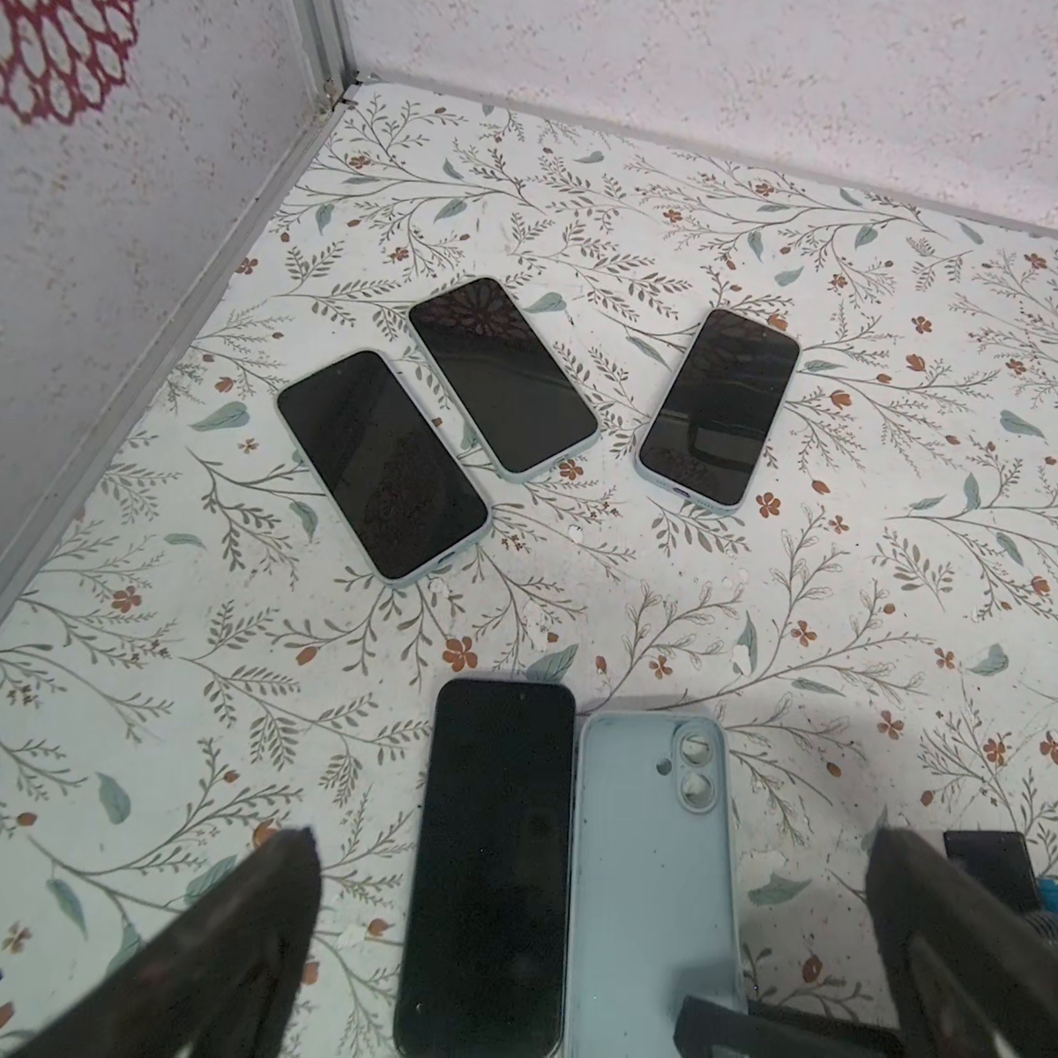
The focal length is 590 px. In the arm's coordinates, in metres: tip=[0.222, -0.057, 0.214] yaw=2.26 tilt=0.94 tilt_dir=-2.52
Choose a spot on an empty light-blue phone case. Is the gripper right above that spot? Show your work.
Empty light-blue phone case: at (653, 871)
Going straight down, the gripper lands at: (546, 856)
Error right in the image ≈ 0.052 m
Error up in the image ≈ -0.006 m
Image right, in the arm's axes = (cos(yaw), sin(yaw)) = (cos(2.26), sin(2.26)) = (-0.636, 0.772)
Image up, in the arm's axes = (-sin(yaw), cos(yaw)) = (-0.772, -0.636)
Move = error right * image right + error up * image up = 0.052 * (-0.636, 0.772) + (-0.006) * (-0.772, -0.636) = (-0.028, 0.044) m
Target = tip + move = (0.222, -0.057) + (-0.028, 0.044) = (0.194, -0.013) m
Distance to move = sqrt((-0.028)^2 + 0.044^2) = 0.052 m
Lined up (within 0.02 m)? 0.052 >= 0.02, so no
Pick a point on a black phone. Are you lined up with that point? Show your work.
Black phone: at (483, 871)
Going straight down, the gripper lands at: (546, 856)
Error right in the image ≈ -0.029 m
Error up in the image ≈ -0.005 m
Image right, in the arm's axes = (cos(yaw), sin(yaw)) = (cos(2.26), sin(2.26)) = (-0.636, 0.772)
Image up, in the arm's axes = (-sin(yaw), cos(yaw)) = (-0.772, -0.636)
Move = error right * image right + error up * image up = -0.029 * (-0.636, 0.772) + (-0.005) * (-0.772, -0.636) = (0.022, -0.019) m
Target = tip + move = (0.222, -0.057) + (0.022, -0.019) = (0.244, -0.076) m
Distance to move = sqrt(0.022^2 + (-0.019)^2) = 0.029 m
Lined up (within 0.02 m)? 0.029 >= 0.02, so no
